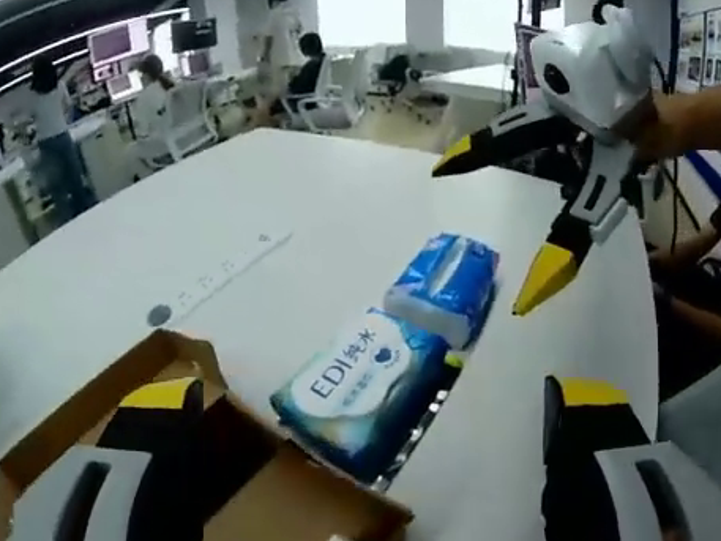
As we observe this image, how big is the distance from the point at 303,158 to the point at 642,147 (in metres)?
0.75

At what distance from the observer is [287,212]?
589 millimetres

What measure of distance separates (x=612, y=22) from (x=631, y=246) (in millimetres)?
490

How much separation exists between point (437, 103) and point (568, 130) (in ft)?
14.75

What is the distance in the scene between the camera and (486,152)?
0.749 feet

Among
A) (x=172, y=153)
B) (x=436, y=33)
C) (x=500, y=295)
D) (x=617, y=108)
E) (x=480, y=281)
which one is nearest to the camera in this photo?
(x=617, y=108)

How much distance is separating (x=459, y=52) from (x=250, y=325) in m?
4.85

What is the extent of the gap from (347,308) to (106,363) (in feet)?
1.08

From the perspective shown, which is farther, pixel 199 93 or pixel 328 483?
pixel 199 93

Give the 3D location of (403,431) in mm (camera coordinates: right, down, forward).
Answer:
(36, 143, 270)

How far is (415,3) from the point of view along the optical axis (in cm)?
378.1

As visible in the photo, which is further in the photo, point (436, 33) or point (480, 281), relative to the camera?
point (436, 33)

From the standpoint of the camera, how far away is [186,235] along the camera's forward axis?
0.55m

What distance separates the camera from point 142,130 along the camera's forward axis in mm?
1941

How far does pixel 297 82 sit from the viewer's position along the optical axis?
2.47 m

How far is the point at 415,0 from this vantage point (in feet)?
12.29

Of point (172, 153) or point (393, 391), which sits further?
point (172, 153)

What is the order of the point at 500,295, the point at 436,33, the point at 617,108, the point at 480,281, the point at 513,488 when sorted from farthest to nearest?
the point at 436,33 → the point at 500,295 → the point at 480,281 → the point at 513,488 → the point at 617,108

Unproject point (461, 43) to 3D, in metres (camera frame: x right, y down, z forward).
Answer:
(1.459, -3.250, 3.855)

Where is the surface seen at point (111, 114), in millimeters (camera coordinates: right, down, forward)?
(-2249, -1312, 2114)

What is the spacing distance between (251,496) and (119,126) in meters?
2.99

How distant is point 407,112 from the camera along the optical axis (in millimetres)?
3888

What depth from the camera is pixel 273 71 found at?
113.57 inches
